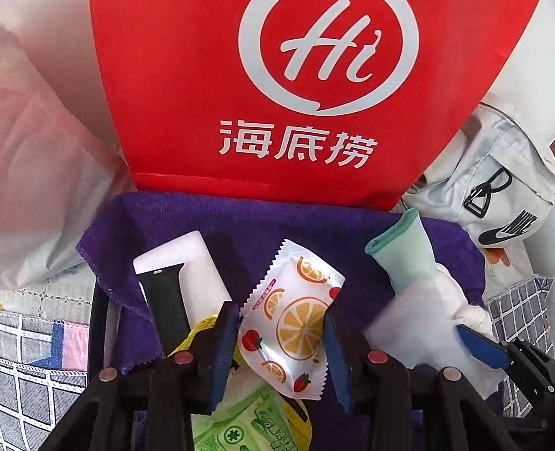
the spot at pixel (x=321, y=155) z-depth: 156 millimeters
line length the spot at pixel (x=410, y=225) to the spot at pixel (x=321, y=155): 103 millimeters
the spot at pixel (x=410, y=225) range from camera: 197 millimeters
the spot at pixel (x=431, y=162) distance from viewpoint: 169 millimeters
